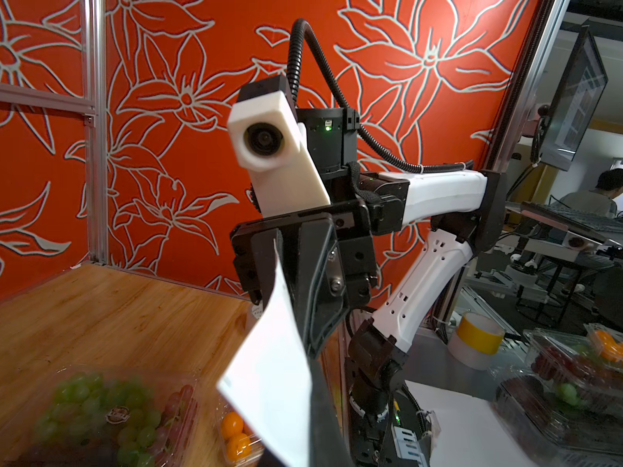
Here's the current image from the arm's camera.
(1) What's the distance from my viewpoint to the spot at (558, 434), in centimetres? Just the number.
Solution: 43.8
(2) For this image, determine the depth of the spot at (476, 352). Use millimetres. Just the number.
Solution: 644
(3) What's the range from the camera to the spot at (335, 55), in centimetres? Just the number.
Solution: 62.4
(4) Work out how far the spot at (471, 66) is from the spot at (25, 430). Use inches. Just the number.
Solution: 37.8
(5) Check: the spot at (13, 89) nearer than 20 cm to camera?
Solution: No.
